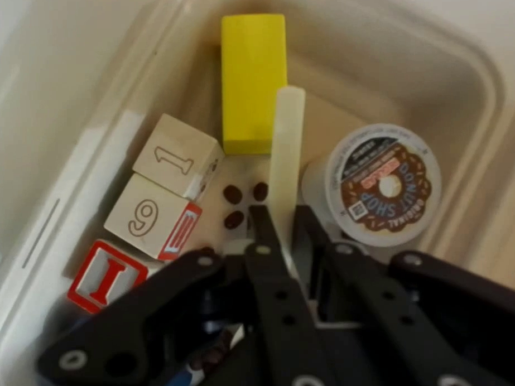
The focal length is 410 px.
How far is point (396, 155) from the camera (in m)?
0.169
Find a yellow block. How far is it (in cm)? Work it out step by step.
Location: (254, 67)
Edges: (222, 84), (287, 83)
Size in the image = sqrt((287 - 222)**2 + (84 - 83)**2) = 65 px
Physical size ~ 3.0 cm
Depth = focal length * physical size / size in the image = 410 * 3.0 / 65 = 18.9 cm
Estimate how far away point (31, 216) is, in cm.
17.5
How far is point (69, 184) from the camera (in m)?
0.178
